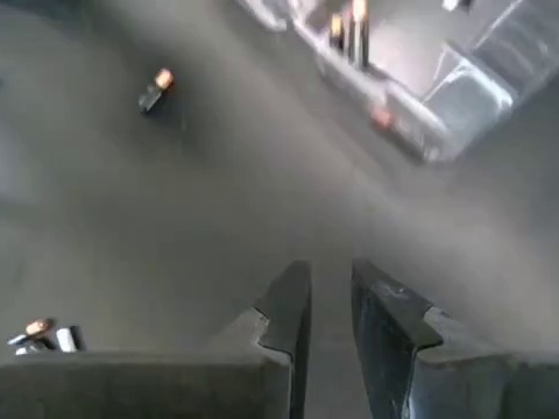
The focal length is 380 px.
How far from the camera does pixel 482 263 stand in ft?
0.835

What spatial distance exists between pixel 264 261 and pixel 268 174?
71 mm

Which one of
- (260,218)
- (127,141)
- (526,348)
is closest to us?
(526,348)

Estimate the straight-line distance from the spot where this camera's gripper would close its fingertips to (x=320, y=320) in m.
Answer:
0.185

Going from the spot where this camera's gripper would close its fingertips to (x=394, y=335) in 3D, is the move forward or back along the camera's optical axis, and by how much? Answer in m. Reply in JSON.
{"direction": "back", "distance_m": 0.042}

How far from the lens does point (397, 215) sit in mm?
275

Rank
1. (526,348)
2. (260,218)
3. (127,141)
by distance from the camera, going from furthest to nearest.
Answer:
(127,141), (260,218), (526,348)

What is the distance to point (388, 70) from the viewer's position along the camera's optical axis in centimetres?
29.1

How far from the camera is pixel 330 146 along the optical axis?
0.978 ft

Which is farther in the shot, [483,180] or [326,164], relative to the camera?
[326,164]

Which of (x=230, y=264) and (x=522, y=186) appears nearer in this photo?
(x=522, y=186)

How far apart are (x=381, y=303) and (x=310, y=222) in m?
0.219

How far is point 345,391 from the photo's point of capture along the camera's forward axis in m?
0.269

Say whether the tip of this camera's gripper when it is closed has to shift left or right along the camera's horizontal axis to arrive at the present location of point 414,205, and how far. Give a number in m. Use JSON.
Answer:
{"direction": "right", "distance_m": 0.085}

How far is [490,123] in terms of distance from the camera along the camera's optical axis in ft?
0.866

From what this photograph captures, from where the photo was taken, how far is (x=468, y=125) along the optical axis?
0.879 ft

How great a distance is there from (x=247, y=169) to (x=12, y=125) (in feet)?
0.879

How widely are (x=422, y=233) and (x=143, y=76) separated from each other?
11.30 inches

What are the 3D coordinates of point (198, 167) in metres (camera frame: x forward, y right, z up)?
(0.330, -0.070, 0.037)

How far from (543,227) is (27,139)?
463mm

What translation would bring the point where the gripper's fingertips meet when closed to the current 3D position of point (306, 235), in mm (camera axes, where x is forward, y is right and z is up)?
(185, 8, -1)

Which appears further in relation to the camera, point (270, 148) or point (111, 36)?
point (111, 36)

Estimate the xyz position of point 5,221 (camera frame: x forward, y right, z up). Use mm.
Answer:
(381, -274, -12)

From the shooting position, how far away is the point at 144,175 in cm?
34.5

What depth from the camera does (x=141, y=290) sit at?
12.97 inches

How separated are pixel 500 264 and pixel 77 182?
366mm

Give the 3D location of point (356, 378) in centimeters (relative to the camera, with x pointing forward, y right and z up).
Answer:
(26.8, 5.6, -12.2)
